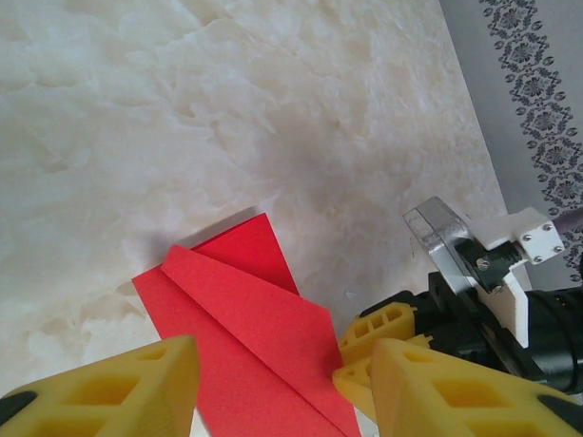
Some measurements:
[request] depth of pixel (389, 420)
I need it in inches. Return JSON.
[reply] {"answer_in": 3.2}
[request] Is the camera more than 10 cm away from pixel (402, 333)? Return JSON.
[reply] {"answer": true}
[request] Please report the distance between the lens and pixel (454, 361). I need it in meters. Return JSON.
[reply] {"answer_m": 0.077}
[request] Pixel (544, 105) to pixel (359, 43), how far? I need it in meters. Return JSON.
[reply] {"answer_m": 0.399}
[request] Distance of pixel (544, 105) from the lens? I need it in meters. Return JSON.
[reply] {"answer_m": 0.618}
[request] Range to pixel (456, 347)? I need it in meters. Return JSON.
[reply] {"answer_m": 0.199}
